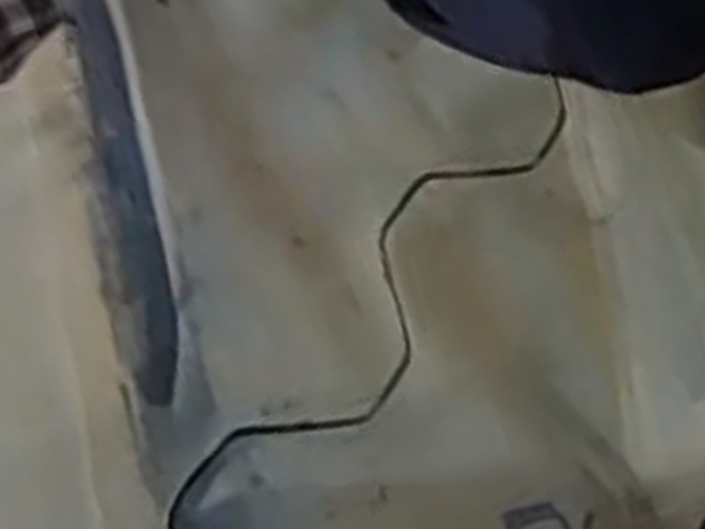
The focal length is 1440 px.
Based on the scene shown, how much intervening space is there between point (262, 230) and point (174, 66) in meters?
0.06

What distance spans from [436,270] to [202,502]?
11.9 centimetres

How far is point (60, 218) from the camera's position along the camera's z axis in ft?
1.37

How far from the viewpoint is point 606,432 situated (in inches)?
19.48

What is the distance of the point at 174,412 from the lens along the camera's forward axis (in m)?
0.41

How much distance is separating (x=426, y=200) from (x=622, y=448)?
0.11 metres

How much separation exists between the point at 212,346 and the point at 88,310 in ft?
0.12

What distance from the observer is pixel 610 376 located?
0.51 metres

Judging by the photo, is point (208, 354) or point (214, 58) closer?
point (208, 354)

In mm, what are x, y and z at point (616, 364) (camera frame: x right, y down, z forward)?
(94, 36, 511)

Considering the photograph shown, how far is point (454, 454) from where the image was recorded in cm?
45.0

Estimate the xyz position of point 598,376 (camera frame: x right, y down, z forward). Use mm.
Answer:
(87, 39, 503)

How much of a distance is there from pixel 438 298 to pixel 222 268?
76 millimetres

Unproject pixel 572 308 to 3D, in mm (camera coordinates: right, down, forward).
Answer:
(78, 16, 508)

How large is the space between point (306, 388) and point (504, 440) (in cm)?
7.3

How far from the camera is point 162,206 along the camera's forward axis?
0.43 meters

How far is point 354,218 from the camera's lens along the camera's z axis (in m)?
0.47

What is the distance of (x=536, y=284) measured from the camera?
0.50 meters

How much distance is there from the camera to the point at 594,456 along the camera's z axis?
485 mm
